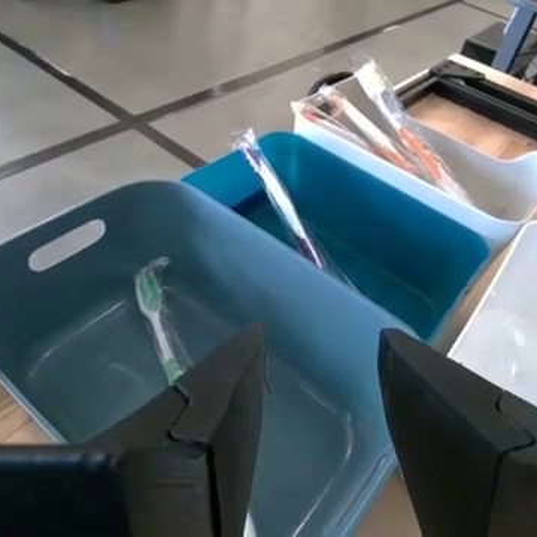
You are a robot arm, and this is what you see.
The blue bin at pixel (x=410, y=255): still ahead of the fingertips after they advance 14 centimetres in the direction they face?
Yes

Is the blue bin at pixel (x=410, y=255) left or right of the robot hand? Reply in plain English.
To bring the tool in line with the blue bin at pixel (x=410, y=255), nudge it right.

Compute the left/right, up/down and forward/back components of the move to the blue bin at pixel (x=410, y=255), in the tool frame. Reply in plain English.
In gripper coordinates, the offset from the fingertips to the blue bin at pixel (x=410, y=255) is 8.8 centimetres right, 5.7 centimetres down and 24.9 centimetres forward.

